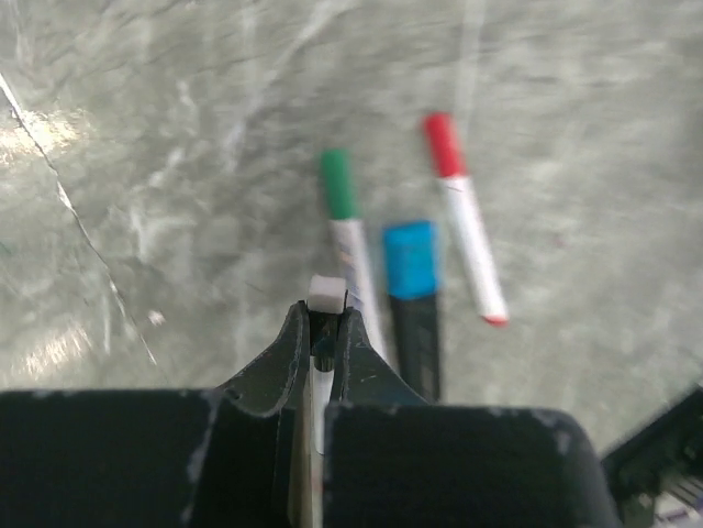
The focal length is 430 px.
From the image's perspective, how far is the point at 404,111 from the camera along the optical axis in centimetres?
20.1

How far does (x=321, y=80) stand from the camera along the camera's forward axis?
0.597 ft

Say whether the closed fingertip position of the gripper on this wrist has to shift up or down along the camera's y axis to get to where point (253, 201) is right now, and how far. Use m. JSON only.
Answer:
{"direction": "up", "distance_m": 0.045}

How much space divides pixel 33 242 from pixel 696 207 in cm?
40.7

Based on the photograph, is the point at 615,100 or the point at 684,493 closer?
the point at 615,100

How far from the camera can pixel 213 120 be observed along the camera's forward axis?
0.553ft

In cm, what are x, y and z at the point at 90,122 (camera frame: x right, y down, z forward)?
(-9.3, -5.2, 15.2)

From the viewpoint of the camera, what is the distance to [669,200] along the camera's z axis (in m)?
0.300

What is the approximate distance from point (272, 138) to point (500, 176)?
126 millimetres

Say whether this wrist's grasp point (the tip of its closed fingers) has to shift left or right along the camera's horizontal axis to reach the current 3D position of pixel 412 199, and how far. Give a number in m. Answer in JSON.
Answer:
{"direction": "right", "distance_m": 0.037}

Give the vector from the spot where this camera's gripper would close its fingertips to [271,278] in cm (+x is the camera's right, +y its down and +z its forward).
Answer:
(-2.9, -1.2, 4.5)

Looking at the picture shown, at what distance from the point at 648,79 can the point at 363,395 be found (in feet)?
0.964

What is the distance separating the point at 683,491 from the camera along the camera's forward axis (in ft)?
1.303

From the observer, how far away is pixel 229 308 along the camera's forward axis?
0.190m

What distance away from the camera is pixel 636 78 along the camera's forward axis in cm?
25.8

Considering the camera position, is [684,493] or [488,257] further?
[684,493]

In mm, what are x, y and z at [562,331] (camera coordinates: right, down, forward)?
(143, 43, 287)

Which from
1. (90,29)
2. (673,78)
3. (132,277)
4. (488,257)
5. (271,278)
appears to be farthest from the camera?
(673,78)

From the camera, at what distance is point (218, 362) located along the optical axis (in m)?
0.194

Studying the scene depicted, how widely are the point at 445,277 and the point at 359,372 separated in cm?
15.4

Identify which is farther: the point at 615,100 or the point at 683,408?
the point at 683,408

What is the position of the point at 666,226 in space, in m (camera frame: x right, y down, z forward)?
(0.227, -0.029, 0.305)

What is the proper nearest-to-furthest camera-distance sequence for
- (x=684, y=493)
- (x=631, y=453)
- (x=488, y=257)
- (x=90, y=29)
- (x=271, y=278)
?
(x=90, y=29) → (x=271, y=278) → (x=488, y=257) → (x=631, y=453) → (x=684, y=493)

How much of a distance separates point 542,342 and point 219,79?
0.800ft

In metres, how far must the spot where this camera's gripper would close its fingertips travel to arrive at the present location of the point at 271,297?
0.056

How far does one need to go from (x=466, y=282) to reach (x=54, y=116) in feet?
0.662

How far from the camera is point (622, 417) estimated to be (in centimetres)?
34.5
